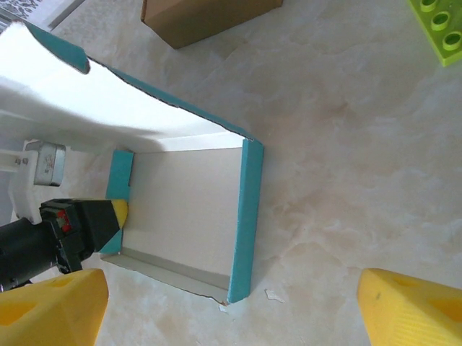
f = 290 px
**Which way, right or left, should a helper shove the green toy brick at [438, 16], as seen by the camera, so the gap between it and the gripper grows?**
Right

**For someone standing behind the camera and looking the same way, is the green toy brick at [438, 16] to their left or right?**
Right

